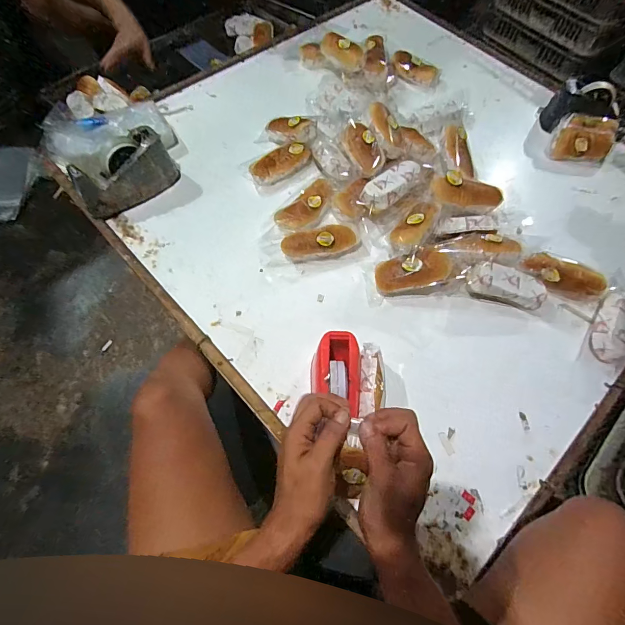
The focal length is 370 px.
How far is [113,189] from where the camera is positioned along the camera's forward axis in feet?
2.557

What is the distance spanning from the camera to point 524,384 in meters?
0.686

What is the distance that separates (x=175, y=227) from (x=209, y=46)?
1.040m

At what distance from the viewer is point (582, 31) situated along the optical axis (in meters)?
1.329

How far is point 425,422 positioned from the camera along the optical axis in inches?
25.33

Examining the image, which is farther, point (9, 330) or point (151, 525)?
point (9, 330)

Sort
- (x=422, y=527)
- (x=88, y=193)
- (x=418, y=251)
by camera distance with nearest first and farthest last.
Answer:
1. (x=422, y=527)
2. (x=418, y=251)
3. (x=88, y=193)

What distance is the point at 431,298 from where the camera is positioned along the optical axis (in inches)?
29.26

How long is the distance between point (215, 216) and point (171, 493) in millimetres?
564

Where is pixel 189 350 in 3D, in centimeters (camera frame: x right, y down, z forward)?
(-22.6, 7.0, 68.2)

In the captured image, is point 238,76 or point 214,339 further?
point 238,76

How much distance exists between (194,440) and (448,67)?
1.256 m

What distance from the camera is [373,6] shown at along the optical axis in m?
1.266

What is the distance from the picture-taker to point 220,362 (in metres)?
0.679

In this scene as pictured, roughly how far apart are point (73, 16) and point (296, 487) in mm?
1570

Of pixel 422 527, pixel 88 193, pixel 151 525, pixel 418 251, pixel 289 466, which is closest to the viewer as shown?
pixel 289 466

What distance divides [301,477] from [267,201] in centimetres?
64.6

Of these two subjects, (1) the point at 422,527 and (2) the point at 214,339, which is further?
(2) the point at 214,339

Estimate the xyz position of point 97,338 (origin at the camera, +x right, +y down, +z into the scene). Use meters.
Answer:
(-0.577, 0.069, 0.992)

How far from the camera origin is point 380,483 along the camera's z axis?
0.344 meters

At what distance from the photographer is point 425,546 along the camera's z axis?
555 millimetres

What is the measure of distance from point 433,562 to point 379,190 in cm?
65.0

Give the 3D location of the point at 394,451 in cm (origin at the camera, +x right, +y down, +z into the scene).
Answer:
(7.9, 13.3, 35.4)
